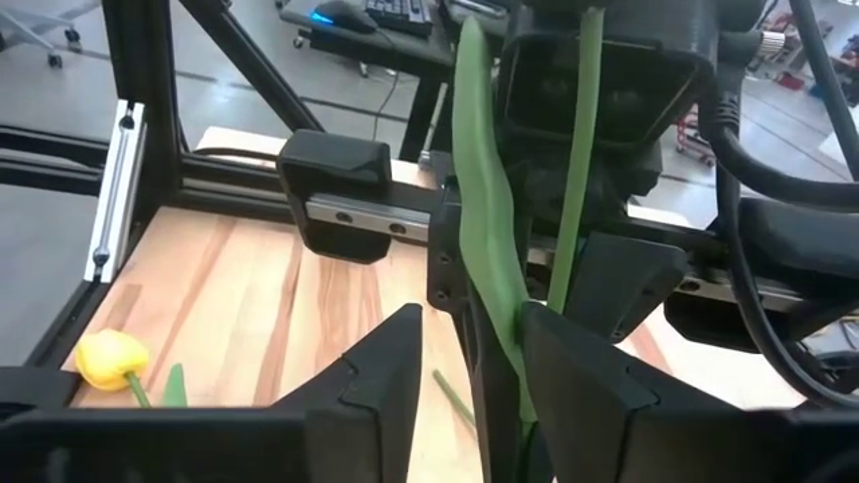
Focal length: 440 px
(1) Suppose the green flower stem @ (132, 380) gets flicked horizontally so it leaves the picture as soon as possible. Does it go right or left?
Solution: left
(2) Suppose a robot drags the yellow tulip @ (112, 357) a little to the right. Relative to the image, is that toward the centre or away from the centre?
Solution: toward the centre
